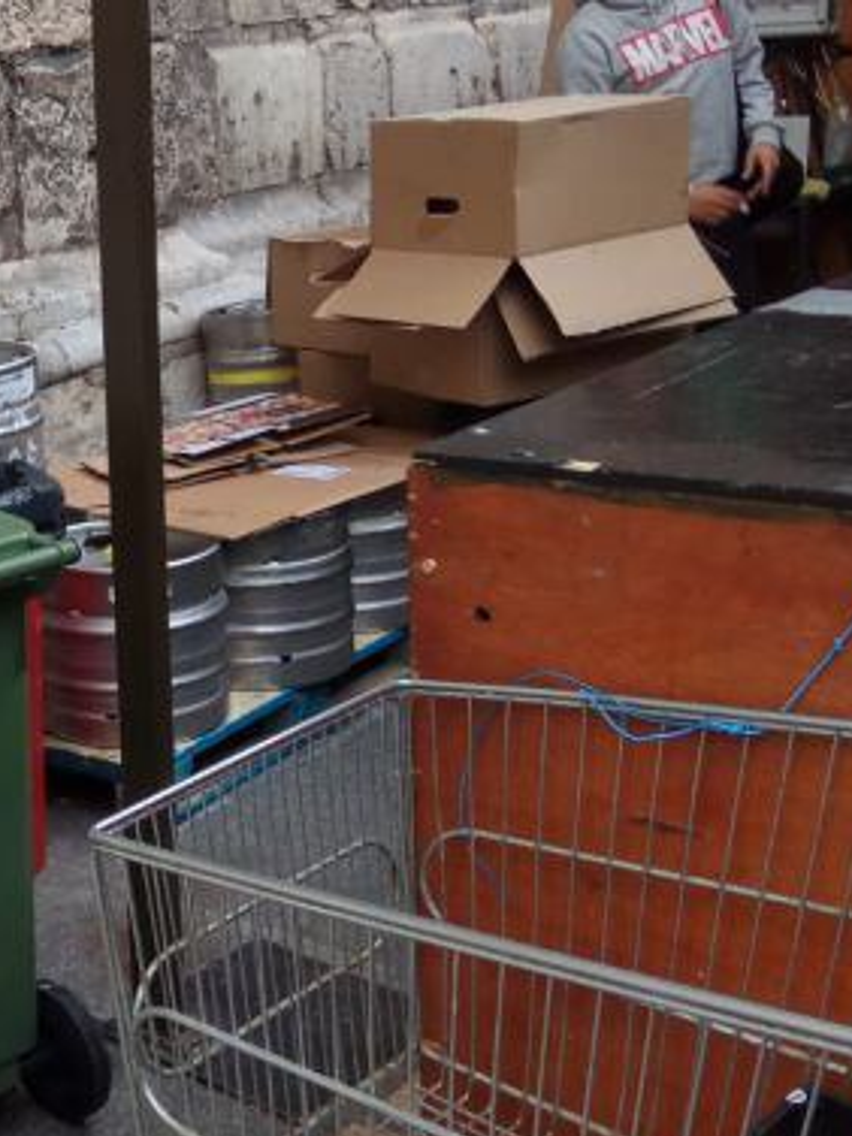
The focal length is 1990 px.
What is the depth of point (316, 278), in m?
5.309
